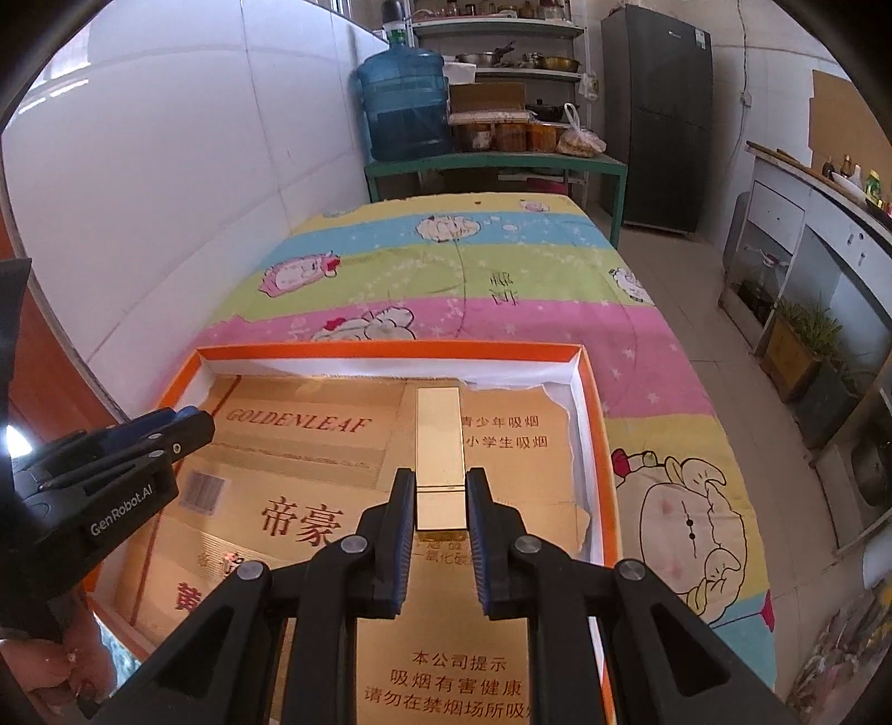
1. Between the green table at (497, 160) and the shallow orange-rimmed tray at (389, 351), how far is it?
~92.8 cm.
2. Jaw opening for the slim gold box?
~1.8 cm.
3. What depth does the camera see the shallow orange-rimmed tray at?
~21.6 cm.
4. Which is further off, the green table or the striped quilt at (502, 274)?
The green table.
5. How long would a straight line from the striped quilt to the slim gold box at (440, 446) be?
~24.9 cm.
